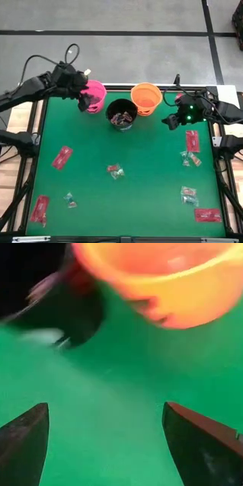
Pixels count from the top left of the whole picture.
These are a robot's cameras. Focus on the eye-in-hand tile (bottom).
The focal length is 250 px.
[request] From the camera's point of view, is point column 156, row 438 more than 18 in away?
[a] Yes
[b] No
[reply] b
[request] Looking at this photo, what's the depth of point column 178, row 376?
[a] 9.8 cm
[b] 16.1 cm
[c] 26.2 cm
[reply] c
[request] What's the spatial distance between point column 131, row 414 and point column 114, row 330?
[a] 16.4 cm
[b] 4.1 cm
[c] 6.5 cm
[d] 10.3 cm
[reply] d
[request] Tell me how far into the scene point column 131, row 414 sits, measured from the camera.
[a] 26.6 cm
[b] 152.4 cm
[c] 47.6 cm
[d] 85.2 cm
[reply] a
